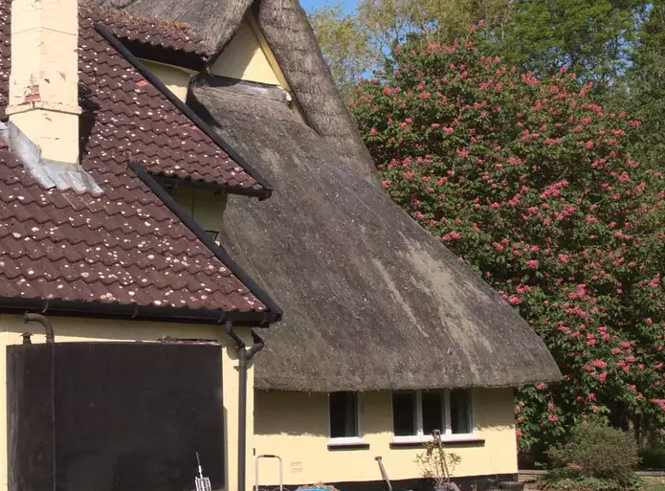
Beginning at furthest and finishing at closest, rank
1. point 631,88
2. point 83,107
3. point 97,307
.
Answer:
point 631,88 > point 83,107 > point 97,307

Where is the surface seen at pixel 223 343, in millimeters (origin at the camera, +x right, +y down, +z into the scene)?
(-1172, 1049, 15223)

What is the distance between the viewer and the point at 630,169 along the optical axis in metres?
28.3

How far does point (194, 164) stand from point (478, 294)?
7678 millimetres

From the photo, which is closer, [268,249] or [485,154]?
[268,249]

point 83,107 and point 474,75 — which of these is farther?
point 474,75

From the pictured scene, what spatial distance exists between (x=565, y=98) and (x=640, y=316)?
4414mm

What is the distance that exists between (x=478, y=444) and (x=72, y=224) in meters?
10.1

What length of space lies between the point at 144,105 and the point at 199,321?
3.89 meters

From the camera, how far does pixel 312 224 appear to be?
2109cm

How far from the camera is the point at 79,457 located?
43.5 ft

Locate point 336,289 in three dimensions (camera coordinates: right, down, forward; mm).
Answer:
(48, 620, 20111)

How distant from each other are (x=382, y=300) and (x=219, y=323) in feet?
20.5

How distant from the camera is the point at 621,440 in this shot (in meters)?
24.1

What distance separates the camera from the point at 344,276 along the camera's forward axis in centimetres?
2059

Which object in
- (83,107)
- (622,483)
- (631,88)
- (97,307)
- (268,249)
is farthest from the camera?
(631,88)

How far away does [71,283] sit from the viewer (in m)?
13.6

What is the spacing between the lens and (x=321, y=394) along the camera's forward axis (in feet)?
64.3

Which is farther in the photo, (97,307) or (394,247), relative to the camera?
(394,247)

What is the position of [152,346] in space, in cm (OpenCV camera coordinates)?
(-178, 101, 1401)

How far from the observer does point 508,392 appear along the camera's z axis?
23.5m

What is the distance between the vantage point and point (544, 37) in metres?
48.4

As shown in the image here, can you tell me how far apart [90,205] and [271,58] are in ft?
33.7
